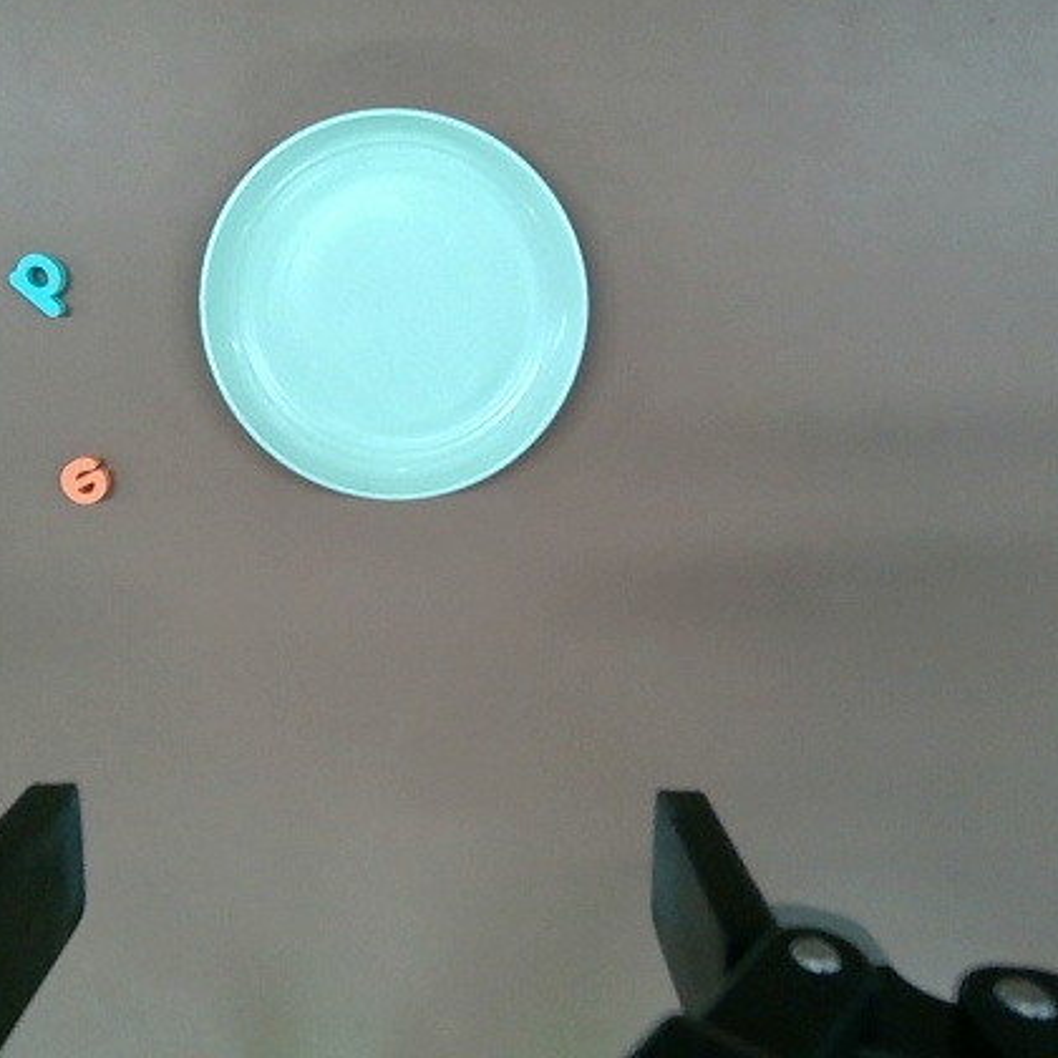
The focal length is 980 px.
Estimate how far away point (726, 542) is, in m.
0.549
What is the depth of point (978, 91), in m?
0.492
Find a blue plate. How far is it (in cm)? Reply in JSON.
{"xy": [394, 275], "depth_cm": 51.4}
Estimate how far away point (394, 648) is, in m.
0.567
